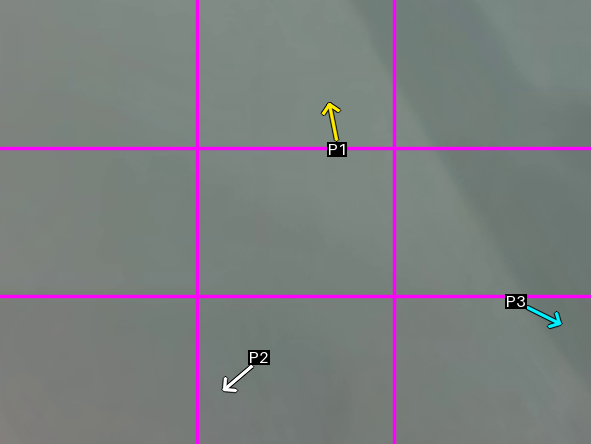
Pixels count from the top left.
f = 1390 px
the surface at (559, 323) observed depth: 34 cm
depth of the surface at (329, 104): 34 cm
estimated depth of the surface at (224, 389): 26 cm
